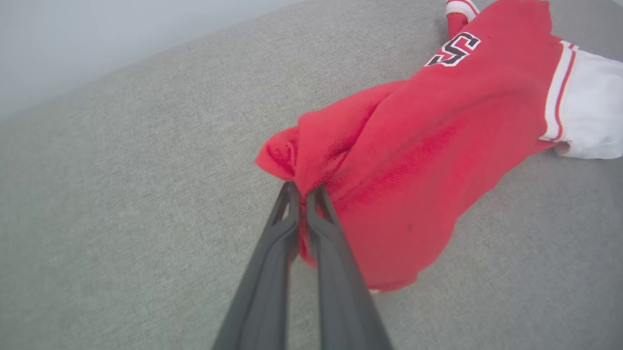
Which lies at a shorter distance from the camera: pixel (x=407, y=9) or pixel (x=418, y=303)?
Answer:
Pixel (x=418, y=303).
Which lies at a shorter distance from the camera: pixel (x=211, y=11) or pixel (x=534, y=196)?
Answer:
Pixel (x=534, y=196).
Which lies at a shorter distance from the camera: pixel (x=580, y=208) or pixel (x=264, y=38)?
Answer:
Pixel (x=580, y=208).
